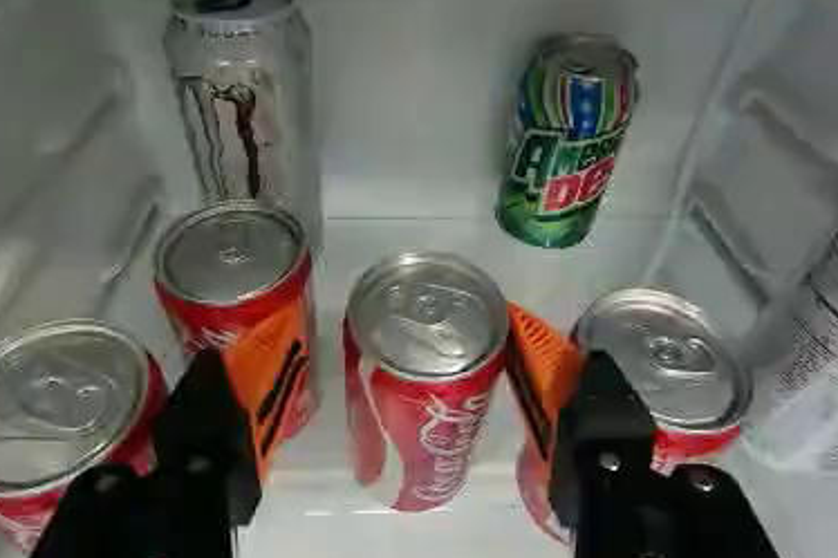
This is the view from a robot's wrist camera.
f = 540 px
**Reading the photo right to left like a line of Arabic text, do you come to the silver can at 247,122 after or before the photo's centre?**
after

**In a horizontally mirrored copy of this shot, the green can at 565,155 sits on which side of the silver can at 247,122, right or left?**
left

